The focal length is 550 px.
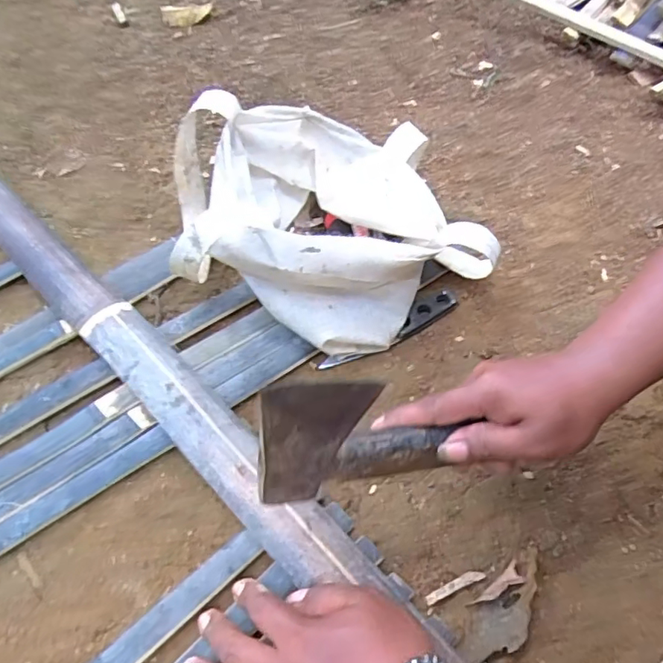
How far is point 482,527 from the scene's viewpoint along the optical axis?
42.9 centimetres

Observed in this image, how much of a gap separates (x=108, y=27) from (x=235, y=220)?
2.302 ft

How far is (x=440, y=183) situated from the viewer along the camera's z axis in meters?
0.665

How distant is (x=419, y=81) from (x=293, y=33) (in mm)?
234

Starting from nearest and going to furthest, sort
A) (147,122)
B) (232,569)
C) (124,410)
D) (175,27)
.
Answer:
1. (232,569)
2. (124,410)
3. (147,122)
4. (175,27)

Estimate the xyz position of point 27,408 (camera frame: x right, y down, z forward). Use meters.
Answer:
(-0.261, 0.067, 0.509)

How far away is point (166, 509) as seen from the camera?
1.516 feet

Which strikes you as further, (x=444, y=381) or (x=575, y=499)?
(x=444, y=381)

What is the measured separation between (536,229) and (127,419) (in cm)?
47.2

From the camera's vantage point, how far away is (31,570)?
443 mm

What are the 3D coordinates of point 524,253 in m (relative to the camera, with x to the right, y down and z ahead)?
(0.220, -0.088, 0.598)

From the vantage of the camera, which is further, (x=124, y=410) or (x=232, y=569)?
(x=124, y=410)

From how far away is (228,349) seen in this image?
538mm

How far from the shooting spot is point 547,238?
0.606 metres

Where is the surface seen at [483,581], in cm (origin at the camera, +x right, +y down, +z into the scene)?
(11.6, 18.8, 40.3)

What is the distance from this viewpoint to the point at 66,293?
563 mm

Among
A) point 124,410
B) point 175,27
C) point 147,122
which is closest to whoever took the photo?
point 124,410

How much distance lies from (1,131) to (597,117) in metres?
0.811

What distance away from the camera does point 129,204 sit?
68.0 centimetres

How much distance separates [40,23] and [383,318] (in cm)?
85.2

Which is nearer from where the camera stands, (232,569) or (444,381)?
(232,569)

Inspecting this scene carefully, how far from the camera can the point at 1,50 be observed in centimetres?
91.1

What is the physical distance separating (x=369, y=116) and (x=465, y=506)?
1.801 feet
